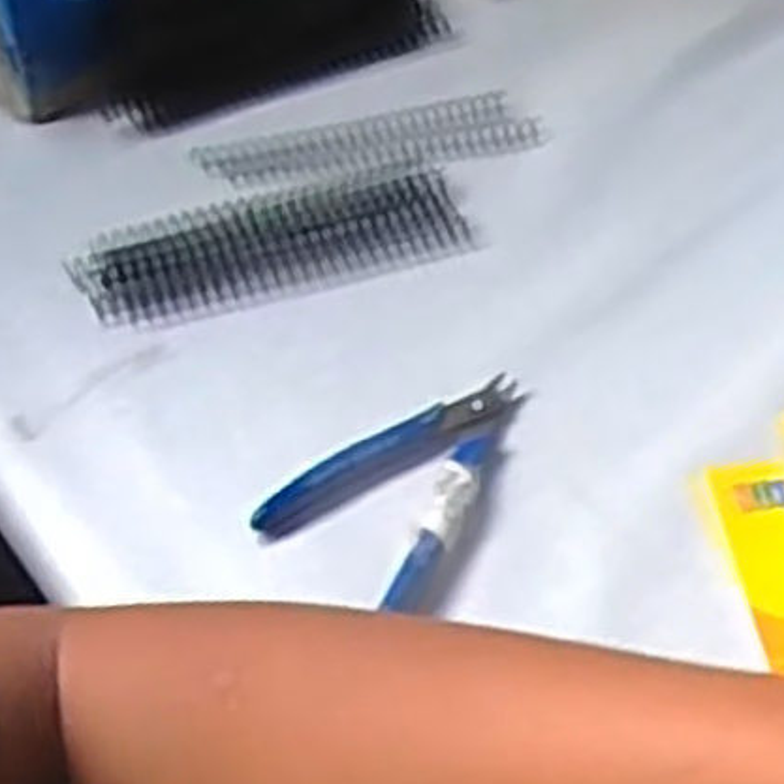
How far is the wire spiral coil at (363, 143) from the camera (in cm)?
68.2
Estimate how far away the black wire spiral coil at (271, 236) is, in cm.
63.9
